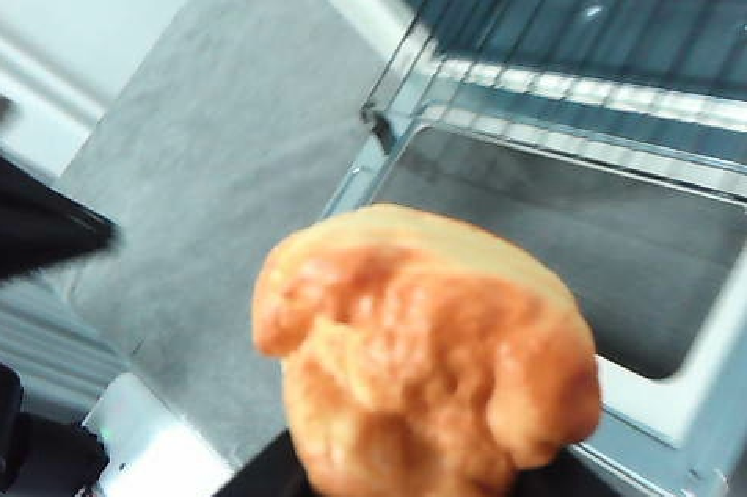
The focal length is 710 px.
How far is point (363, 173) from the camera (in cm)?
52.7
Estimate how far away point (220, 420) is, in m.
0.491
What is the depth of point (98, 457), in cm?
52.9
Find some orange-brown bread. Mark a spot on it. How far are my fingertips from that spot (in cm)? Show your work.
Where the fingertips would meet: at (415, 416), depth ≈ 12.3 cm
Orange-brown bread: at (421, 408), depth ≈ 8.4 cm
Forward = object depth - fingertip depth = 8.4 - 12.3 = -3.9 cm
Right of the fingertips ≈ 0.0 cm
Down from the fingertips ≈ -1.0 cm
Distance = √(forward² + right² + down²) = √((-3.9)² + 0.0² + (-1.0)²) = 4.0 cm
